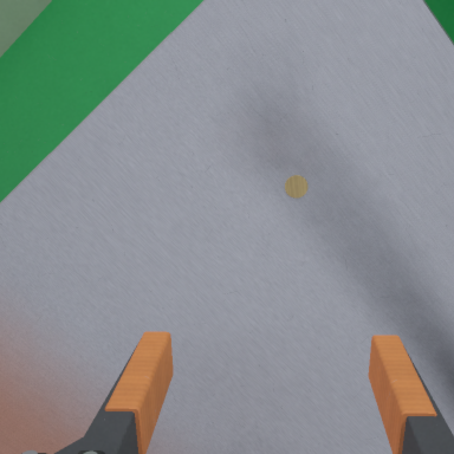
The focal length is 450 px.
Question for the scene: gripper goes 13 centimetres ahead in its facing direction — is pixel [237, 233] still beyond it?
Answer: Yes.
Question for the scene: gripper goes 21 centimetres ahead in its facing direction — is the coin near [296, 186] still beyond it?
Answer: Yes.
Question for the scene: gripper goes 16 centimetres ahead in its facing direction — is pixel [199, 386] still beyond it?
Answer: Yes.
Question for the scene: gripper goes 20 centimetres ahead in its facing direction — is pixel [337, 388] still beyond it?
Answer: Yes.
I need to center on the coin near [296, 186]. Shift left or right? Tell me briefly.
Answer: To line up with the coin near [296, 186], the gripper must shift right.
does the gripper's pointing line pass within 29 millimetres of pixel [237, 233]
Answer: No.
